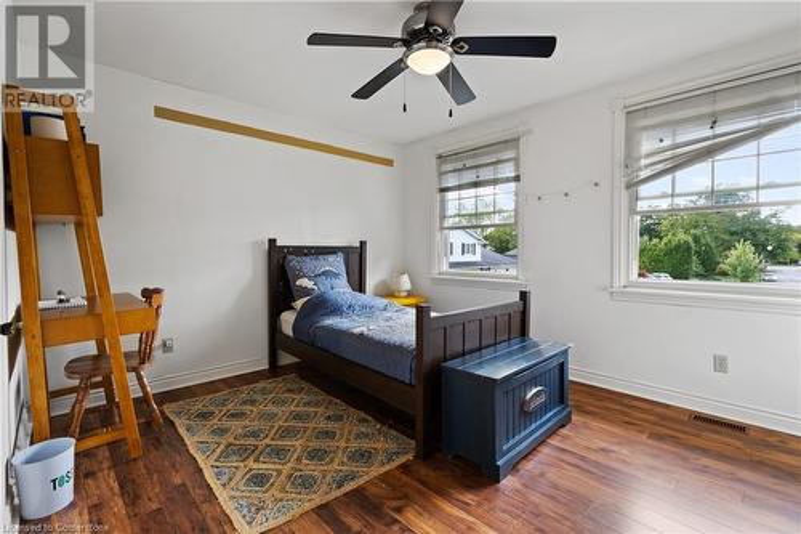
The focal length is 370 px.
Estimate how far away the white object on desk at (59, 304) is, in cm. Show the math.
Edges: (38, 305), (86, 301)
Real span ≈ 28.2 cm
Span in pixels = sqrt((86 - 38)^2 + (305 - 301)^2) = 48 px
Distance from the camera = focal length * real span / span in pixels = 370 * 28.2 / 48 = 217.4 cm
